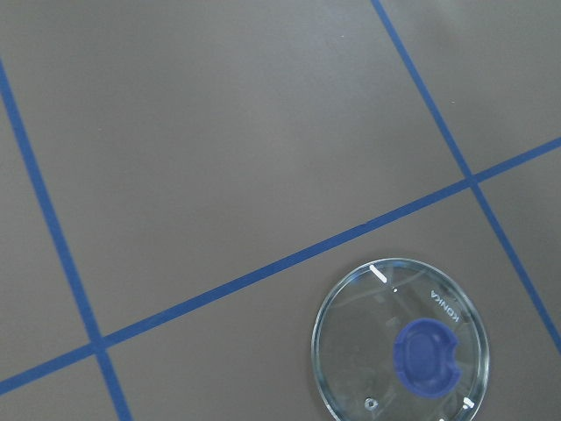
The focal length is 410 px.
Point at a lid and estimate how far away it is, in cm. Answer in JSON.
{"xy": [400, 348], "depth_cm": 36.5}
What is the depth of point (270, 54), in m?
0.435
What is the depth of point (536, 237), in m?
0.438
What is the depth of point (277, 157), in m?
0.412
